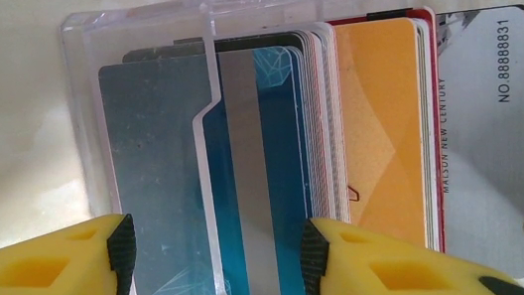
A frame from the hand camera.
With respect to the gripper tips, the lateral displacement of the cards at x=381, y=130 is 1.7 inches to the right.
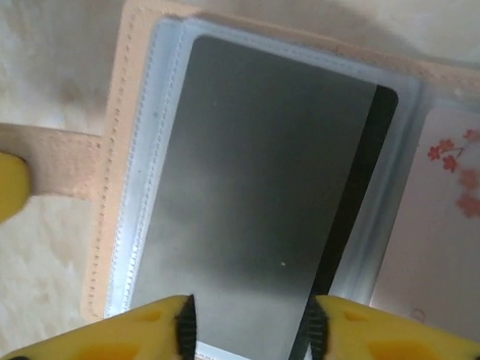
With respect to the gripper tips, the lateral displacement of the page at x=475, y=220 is 2.0 inches to the right.
